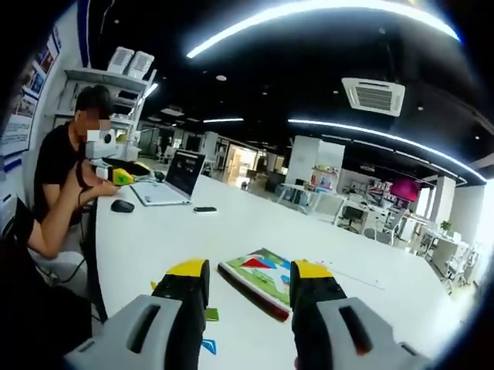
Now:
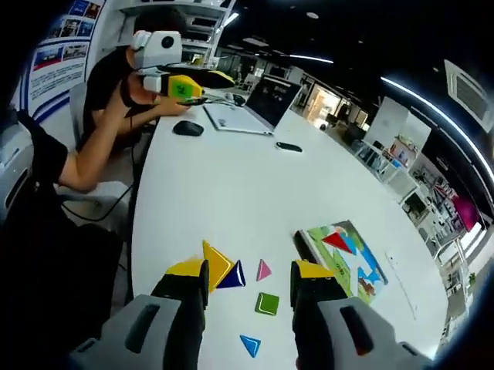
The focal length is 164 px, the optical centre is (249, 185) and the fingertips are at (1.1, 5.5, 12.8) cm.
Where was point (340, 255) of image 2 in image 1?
[259, 272]
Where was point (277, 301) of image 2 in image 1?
[216, 311]
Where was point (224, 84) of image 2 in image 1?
[144, 172]
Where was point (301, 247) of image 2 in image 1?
[225, 274]
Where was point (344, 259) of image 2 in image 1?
[265, 273]
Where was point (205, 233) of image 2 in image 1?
[151, 277]
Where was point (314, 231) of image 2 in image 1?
[232, 261]
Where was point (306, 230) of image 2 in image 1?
[225, 262]
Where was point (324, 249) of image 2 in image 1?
[243, 271]
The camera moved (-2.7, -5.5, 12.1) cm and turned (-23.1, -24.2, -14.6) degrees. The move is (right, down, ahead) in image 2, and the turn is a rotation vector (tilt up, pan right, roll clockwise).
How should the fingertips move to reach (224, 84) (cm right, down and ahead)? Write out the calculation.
In image 1: (144, 172)
Lens distortion: too large to triangulate
Depth by eye ≈ 19.1 cm
Right of the camera ≈ -3.4 cm
Down from the camera ≈ -14.0 cm
From the fingertips = (right, down, depth) - fingertips = (-3.4, -14.0, 19.1) - (1.1, 5.5, 12.8) = (-4.5, -19.5, 6.3) cm
Between the fingers? no
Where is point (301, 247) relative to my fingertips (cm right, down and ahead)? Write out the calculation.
In image 1: (225, 274)
Lens distortion: too large to triangulate
Depth by eye ≈ 27.8 cm
Right of the camera ≈ 9.7 cm
Down from the camera ≈ 11.5 cm
From the fingertips = (right, down, depth) - fingertips = (9.7, 11.5, 27.8) - (1.1, 5.5, 12.8) = (8.6, 6.0, 15.0) cm
Between the fingers? no
